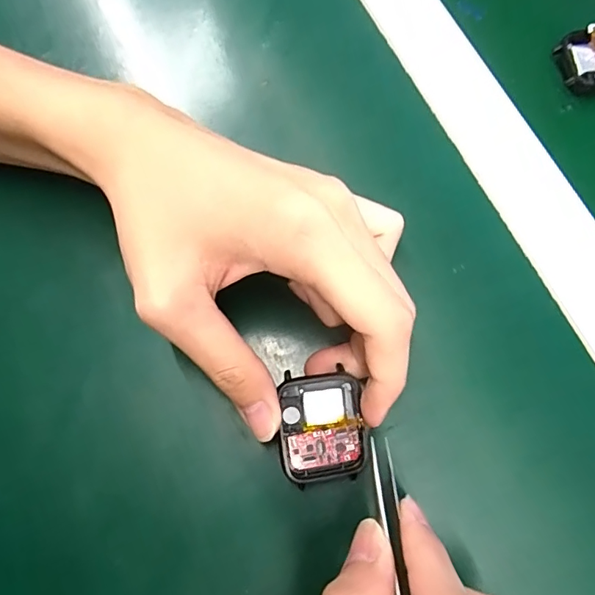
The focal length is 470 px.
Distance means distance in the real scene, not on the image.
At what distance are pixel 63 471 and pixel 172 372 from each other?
0.061 meters

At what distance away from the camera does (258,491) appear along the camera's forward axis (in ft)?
0.657

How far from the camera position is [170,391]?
0.210m

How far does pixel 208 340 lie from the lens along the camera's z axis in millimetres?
178

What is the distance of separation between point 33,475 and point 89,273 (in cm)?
9.2

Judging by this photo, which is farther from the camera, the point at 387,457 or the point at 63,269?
the point at 63,269

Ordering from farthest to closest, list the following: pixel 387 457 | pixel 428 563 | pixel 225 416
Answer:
pixel 225 416 → pixel 387 457 → pixel 428 563

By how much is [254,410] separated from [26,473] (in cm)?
10.4

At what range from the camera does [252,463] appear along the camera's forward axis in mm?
204

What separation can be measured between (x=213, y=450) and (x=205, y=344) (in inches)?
2.24

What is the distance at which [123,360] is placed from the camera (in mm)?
216

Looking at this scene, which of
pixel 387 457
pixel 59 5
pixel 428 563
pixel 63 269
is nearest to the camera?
pixel 428 563

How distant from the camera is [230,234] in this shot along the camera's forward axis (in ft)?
0.556

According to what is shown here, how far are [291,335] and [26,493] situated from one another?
0.444 ft

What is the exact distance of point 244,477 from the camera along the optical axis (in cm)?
20.2

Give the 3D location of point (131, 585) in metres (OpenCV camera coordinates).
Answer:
(-0.068, 0.118, 0.187)

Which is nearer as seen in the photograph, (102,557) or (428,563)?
(428,563)

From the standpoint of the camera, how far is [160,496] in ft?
0.649

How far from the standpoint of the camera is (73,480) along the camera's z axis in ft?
0.655

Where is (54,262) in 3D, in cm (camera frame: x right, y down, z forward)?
(-11.7, -1.6, 23.2)

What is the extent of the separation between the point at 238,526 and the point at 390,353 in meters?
0.100

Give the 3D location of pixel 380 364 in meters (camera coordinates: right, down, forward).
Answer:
(0.031, 0.025, 0.170)

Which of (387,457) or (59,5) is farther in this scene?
(59,5)
